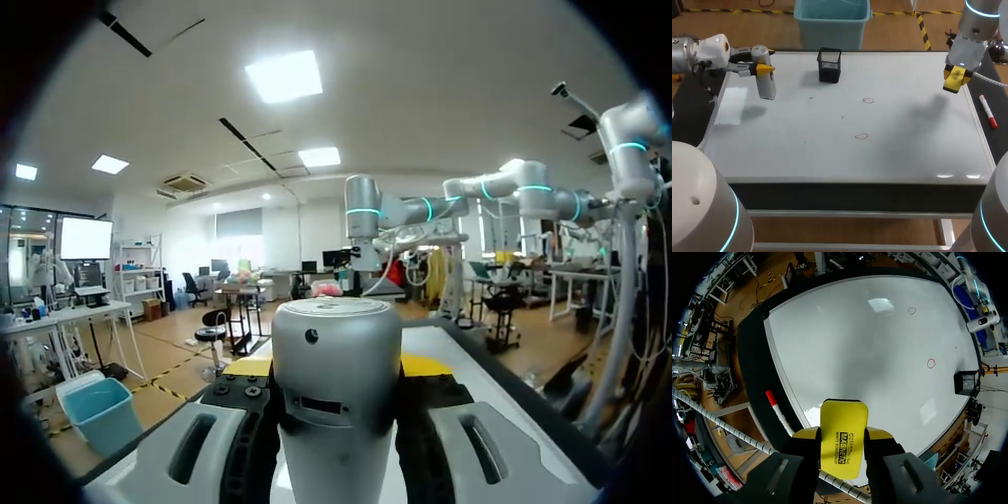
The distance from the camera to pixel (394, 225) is 0.7 meters.
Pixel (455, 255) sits 2.2 meters from the camera.
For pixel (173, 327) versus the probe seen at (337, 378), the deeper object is pixel (173, 327).
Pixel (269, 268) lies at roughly 5.0 meters from the camera.
